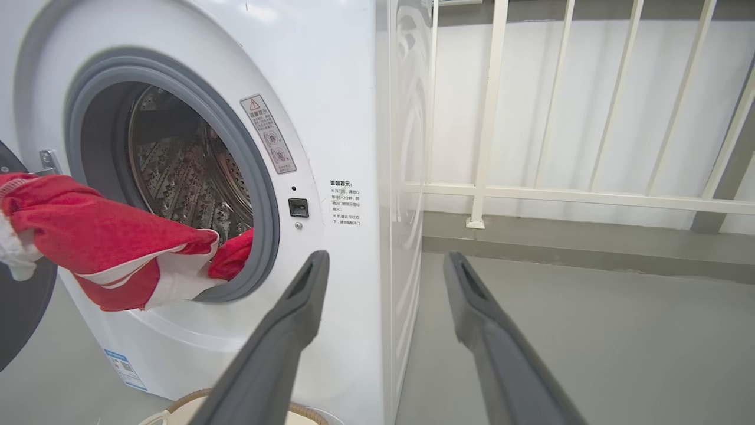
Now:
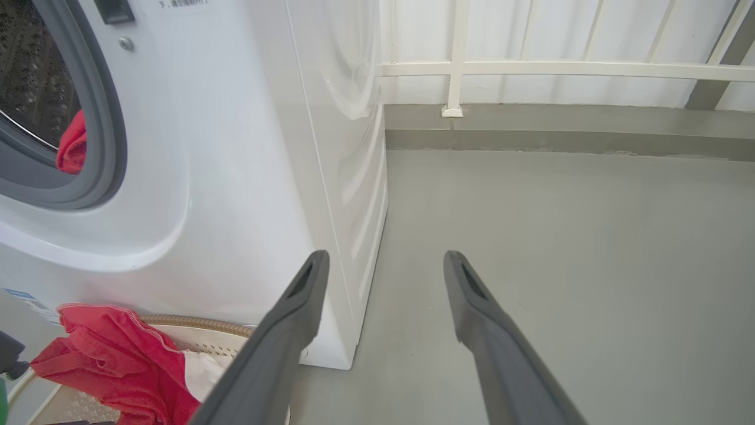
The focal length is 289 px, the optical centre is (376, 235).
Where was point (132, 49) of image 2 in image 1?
[301, 228]
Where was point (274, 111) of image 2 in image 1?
[378, 272]
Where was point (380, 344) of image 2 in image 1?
out of view
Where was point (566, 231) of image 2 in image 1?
[581, 344]
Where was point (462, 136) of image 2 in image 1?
[485, 246]
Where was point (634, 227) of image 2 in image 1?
[645, 344]
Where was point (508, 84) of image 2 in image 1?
[524, 203]
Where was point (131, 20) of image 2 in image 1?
[306, 216]
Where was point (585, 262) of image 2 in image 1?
[599, 376]
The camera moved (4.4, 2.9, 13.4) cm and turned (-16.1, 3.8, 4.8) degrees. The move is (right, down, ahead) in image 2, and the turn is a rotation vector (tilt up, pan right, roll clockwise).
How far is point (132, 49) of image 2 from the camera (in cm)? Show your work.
In image 1: (301, 228)
Lens distortion: too large to triangulate
Depth by eye ≈ 17.9 cm
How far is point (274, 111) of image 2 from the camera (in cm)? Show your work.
In image 1: (378, 272)
Lens distortion: small
With the camera's turn undone = (378, 272) rotated by (16.1, -3.8, -4.8) degrees = (358, 191)
Disparity in x = 358 − 274 = 84 px
Pixels from centre = 358 − 376 = -18 px
Depth = (focal length × move right − pixels from centre × move ahead) ÷ disparity = (289 × 4.4 − (-18) × 13.4) ÷ 84 = (1271.6 − (-241.2)) ÷ 84 = 1512.8 ÷ 84 = 18.0 cm
